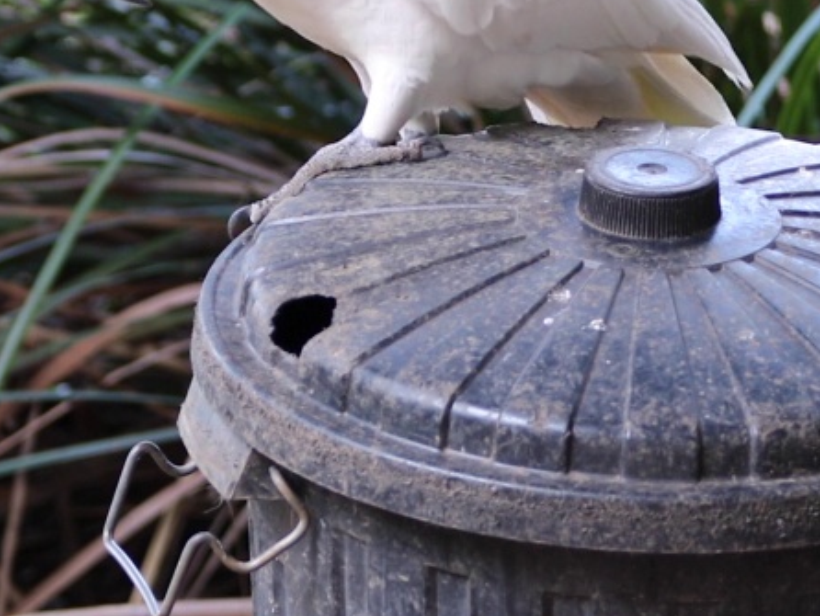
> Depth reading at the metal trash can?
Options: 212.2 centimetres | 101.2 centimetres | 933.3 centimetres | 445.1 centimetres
101.2 centimetres
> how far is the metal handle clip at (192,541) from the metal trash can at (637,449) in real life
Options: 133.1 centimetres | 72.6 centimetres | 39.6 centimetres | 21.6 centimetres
21.6 centimetres
